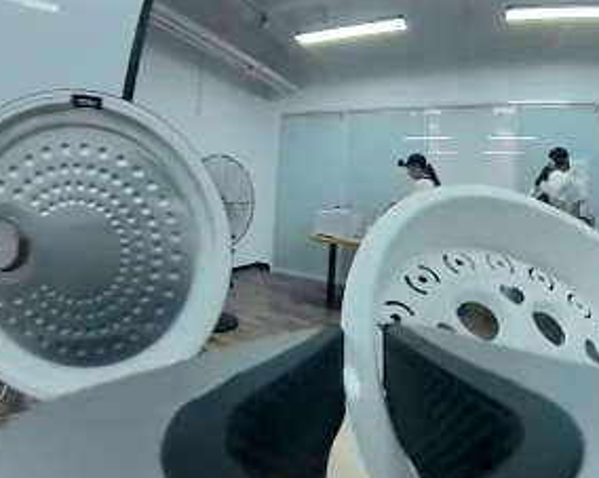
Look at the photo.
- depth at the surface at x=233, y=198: 271 centimeters
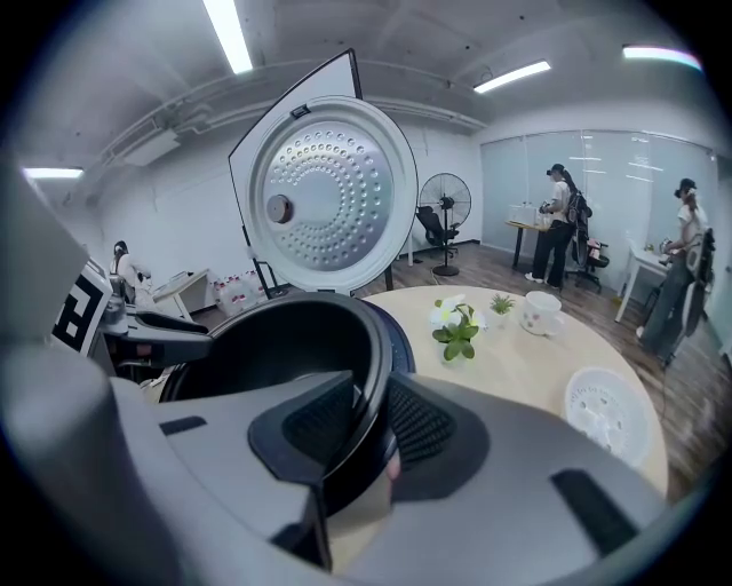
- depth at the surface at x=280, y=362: 17 centimeters
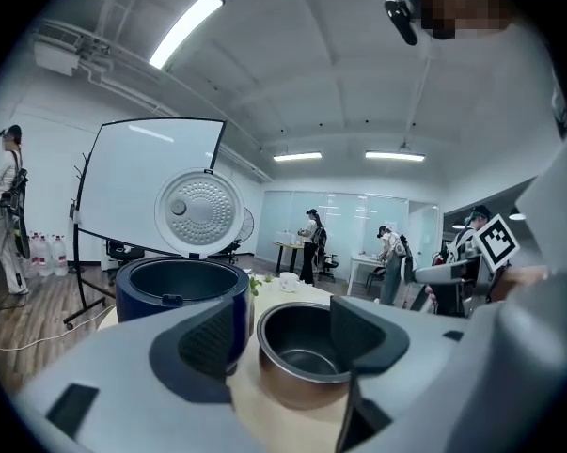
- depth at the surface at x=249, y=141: 363 centimeters
